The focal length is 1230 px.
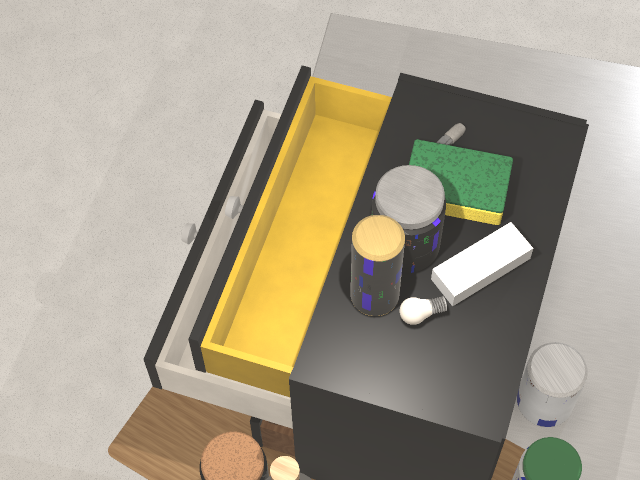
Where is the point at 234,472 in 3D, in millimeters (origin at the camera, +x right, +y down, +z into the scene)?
(-99, 269, 1420)

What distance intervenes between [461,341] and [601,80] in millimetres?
707

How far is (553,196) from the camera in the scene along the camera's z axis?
4.597 ft

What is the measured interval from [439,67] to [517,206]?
53.4 cm

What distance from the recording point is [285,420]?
57.55 inches

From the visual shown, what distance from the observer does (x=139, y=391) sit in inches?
93.99

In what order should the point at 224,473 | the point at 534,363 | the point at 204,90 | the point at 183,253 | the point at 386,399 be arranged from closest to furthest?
the point at 386,399, the point at 224,473, the point at 534,363, the point at 183,253, the point at 204,90

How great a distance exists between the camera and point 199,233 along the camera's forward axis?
59.50 inches

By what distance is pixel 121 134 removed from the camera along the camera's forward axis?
2682mm

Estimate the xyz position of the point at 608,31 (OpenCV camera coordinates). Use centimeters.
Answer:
(65.9, -47.6, 280.7)

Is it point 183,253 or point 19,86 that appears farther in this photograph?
point 19,86

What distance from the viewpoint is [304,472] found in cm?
155.0

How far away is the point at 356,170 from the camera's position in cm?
153.5

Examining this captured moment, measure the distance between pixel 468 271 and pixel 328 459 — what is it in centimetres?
31.2

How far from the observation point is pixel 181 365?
1517 mm

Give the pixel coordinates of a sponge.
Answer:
(467, 179)

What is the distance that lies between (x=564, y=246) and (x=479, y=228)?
380mm

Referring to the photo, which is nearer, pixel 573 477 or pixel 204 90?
pixel 573 477

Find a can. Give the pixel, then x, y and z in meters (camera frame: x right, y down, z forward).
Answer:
[376,264], at (0.056, 0.024, 1.222)
